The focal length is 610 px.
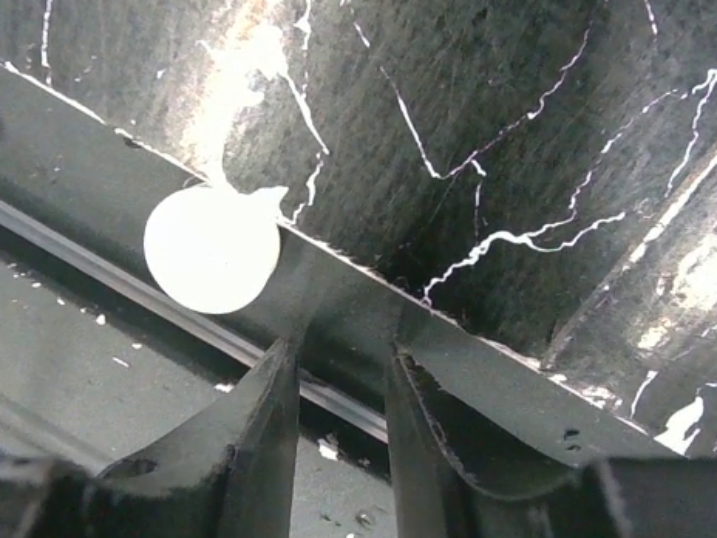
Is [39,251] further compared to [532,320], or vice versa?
[39,251]

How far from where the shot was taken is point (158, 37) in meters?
0.120

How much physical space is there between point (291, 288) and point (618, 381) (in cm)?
7.4

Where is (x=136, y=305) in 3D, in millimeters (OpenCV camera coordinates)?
(-55, 9, 149)

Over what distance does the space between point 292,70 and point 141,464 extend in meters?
0.077

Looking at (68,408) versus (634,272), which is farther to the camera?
(68,408)

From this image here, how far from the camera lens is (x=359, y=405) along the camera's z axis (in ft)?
0.489

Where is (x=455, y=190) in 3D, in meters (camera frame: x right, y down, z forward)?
(0.019, -0.015, 0.120)

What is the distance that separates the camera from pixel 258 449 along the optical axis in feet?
0.278

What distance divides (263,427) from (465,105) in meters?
0.069

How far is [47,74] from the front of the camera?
126 mm

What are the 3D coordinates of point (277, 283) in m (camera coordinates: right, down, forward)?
(-0.019, 0.003, 0.141)

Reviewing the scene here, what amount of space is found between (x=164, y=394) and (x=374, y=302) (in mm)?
58

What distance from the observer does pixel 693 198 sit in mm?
113

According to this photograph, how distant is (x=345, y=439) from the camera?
5.82 inches

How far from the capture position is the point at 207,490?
6.3cm

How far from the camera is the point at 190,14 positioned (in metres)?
0.117

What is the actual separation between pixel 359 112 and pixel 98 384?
9.5 centimetres

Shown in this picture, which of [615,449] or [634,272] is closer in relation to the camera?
[634,272]

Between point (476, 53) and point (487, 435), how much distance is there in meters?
0.067

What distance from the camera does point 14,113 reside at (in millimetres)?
139
